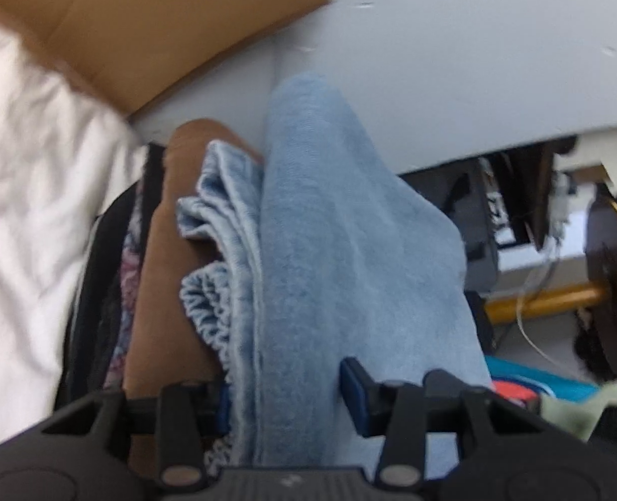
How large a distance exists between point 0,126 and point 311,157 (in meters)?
0.186

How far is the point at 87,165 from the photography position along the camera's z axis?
0.220 meters

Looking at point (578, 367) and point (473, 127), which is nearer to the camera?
point (473, 127)

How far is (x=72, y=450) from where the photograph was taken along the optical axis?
0.184ft

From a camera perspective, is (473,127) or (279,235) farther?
(473,127)

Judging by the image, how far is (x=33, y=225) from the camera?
187mm

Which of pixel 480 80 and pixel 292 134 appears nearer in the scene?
pixel 292 134

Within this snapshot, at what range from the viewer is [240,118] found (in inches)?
12.81

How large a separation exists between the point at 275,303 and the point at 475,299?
50.1 cm

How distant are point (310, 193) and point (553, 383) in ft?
1.049

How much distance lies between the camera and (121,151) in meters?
0.249

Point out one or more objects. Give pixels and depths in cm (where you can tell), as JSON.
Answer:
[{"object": "cardboard box", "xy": [134, 10], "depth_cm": 19.2}, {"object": "brown cloth", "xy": [165, 306]}]

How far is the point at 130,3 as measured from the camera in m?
0.186

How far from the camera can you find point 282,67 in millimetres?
293

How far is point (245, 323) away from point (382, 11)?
0.874 ft

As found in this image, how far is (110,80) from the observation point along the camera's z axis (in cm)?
24.1

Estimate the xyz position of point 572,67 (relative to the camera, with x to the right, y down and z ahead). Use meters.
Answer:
(0.249, -0.178, 0.258)

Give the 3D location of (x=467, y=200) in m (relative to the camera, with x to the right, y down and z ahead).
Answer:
(0.279, -0.092, 0.618)
